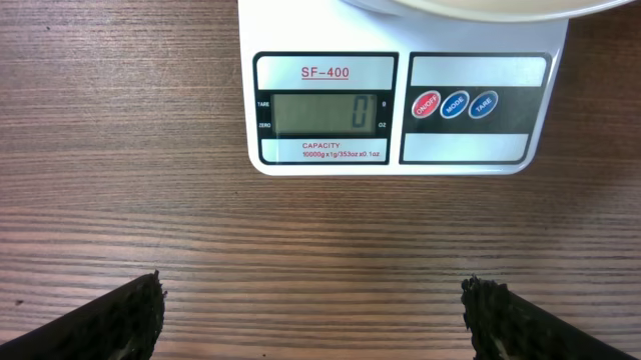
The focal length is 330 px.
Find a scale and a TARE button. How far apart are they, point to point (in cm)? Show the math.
Scale: at (408, 94), depth ≈ 15.8 cm
TARE button: at (484, 104), depth ≈ 16.1 cm
Gap across the image ≈ 3.9 cm
Depth gap = 16.1 - 15.8 = 0.3 cm
Distance = √(gap across the image² + depth gap²) = √(3.9² + 0.3²) = 3.9 cm
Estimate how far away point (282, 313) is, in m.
0.215
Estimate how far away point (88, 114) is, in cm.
17.7
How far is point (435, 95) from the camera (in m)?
0.159
